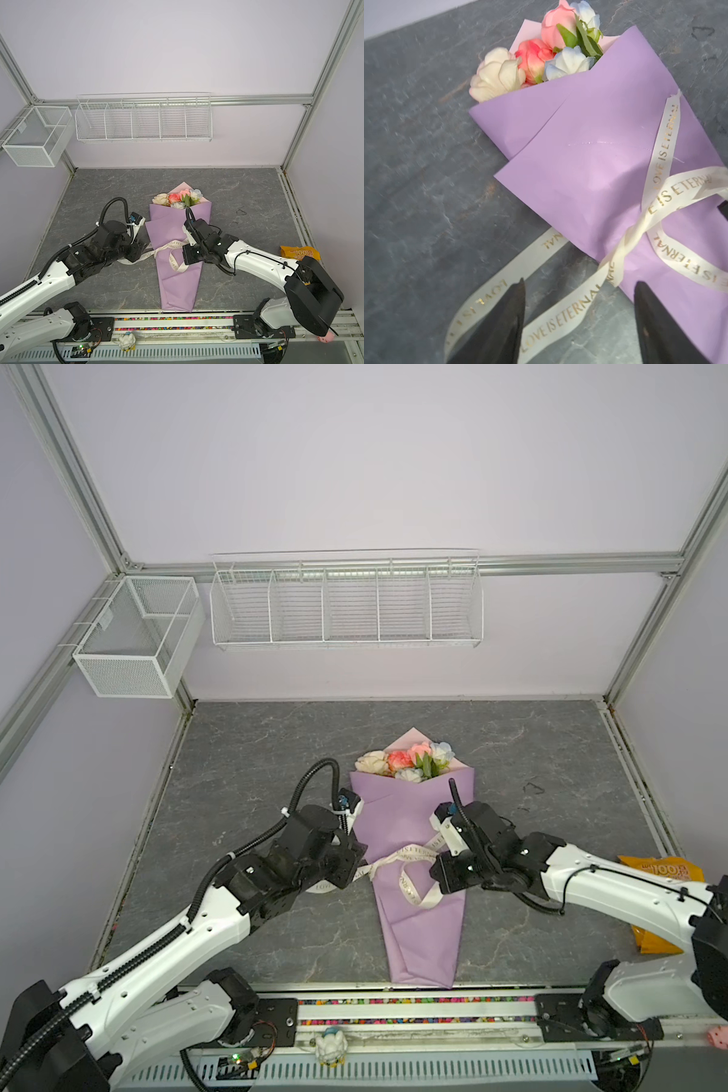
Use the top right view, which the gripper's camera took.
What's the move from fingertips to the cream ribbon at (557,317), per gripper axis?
Left 1.8 centimetres / down 13.7 centimetres / forward 7.4 centimetres.
